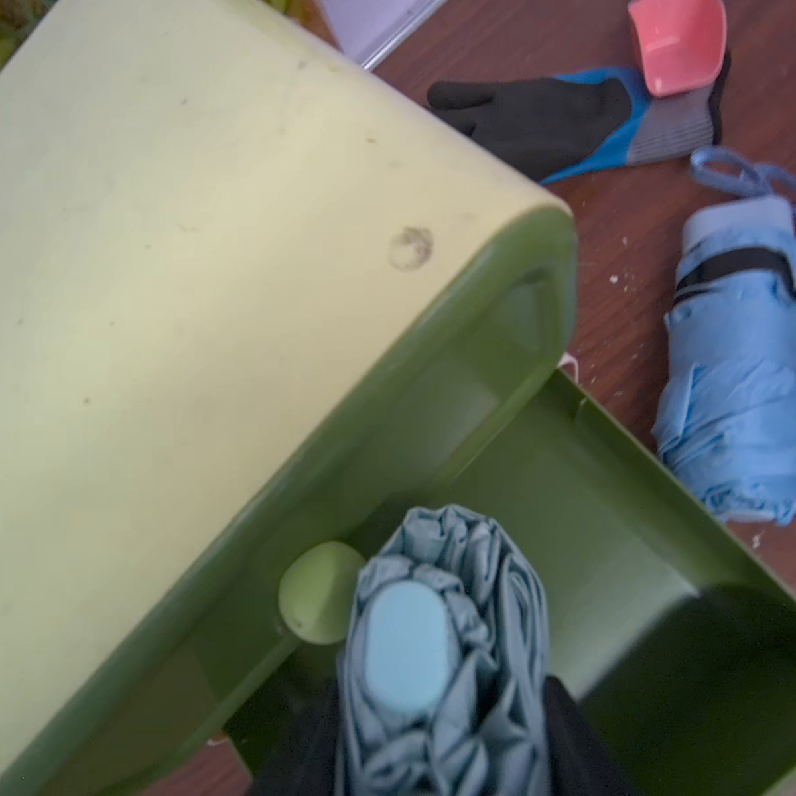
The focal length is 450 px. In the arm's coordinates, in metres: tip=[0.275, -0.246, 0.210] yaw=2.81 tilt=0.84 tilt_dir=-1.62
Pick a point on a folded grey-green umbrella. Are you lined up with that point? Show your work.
Folded grey-green umbrella: pixel (447, 647)
Going straight down, the gripper lands at: (429, 686)
Error right in the picture ≈ 0.011 m
Error up in the picture ≈ 0.010 m
Picture right, in the arm's axes = (cos(yaw), sin(yaw)) = (cos(2.81), sin(2.81)) = (-0.946, 0.326)
Picture up, in the arm's axes = (-sin(yaw), cos(yaw)) = (-0.326, -0.946)
Move = error right × picture right + error up × picture up = 0.011 × (-0.946, 0.326) + 0.010 × (-0.326, -0.946) = (-0.014, -0.006) m
Goal = tip + move = (0.275, -0.246) + (-0.014, -0.006) = (0.261, -0.252) m
Distance to move = √((-0.014)² + (-0.006)²) = 0.015 m
Lined up (within 0.02 m)? 0.015 < 0.02, so yes
